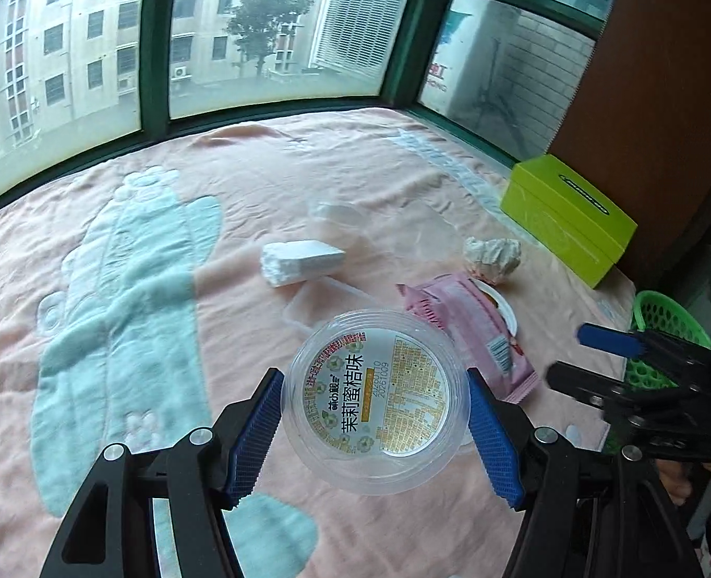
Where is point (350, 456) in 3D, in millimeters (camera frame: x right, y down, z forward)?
(-2, 65, 113)

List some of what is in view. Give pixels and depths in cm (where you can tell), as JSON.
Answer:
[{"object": "pink blanket", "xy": [319, 166], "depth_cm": 44.9}, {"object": "clear plastic cup", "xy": [376, 401]}, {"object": "small white plate", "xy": [504, 313]}]

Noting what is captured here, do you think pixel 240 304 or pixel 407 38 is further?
pixel 407 38

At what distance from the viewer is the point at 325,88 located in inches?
25.75

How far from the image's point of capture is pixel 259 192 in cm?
37.9

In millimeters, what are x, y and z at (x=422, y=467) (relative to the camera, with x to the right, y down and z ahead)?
(25, 68, 107)

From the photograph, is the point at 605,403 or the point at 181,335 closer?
the point at 605,403

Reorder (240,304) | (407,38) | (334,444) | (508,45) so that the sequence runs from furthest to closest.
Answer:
(508,45)
(407,38)
(240,304)
(334,444)

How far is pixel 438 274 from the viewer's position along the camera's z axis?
33.5 cm

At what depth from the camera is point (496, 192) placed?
0.512m

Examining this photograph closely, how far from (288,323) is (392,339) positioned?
0.165 metres

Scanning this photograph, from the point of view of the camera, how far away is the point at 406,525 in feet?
0.544

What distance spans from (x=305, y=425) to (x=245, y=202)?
316 millimetres

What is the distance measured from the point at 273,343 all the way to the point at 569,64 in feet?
4.304

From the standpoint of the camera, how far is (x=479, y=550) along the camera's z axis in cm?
15.3

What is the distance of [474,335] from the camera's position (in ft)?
0.759

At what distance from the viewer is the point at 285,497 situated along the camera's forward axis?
6.63 inches

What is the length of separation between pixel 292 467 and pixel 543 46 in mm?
1396
